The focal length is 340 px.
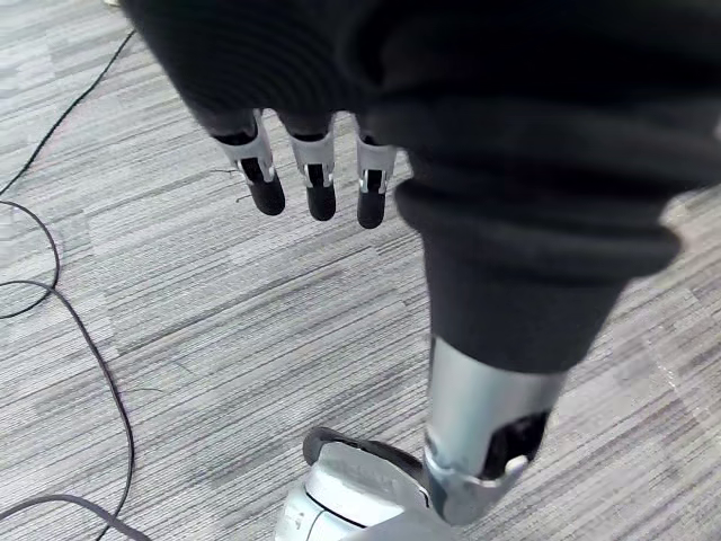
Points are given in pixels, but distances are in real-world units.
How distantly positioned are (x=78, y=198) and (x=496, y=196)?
76.4 cm

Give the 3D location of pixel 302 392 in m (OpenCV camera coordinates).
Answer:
(-0.097, 0.162, 0.498)

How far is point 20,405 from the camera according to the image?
1.579 feet

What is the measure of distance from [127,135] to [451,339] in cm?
79.0

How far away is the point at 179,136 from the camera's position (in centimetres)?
63.8

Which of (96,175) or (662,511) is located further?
(96,175)

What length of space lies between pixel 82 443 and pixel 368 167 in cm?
57.7

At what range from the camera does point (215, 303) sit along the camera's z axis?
537 millimetres

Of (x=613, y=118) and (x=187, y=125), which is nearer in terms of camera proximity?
(x=613, y=118)

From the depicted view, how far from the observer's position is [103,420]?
479 millimetres

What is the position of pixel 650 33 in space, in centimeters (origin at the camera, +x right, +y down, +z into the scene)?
(4.4, -3.9, 5.2)

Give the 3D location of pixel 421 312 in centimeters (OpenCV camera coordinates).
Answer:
(8.5, 4.9, 54.3)

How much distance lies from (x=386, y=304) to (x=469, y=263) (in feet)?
1.610

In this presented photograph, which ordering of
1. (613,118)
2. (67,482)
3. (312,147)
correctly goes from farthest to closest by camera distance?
(67,482)
(312,147)
(613,118)

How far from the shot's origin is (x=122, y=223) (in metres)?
0.578

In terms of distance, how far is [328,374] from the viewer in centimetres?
50.8

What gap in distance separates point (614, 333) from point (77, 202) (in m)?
0.928

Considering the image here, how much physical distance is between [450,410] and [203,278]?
0.555 m

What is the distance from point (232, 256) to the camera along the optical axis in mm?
564

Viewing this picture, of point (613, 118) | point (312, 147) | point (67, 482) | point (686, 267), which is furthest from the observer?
point (686, 267)

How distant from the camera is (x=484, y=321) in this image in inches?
2.39

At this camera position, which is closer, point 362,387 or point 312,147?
point 312,147

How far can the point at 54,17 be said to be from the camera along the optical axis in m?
0.742
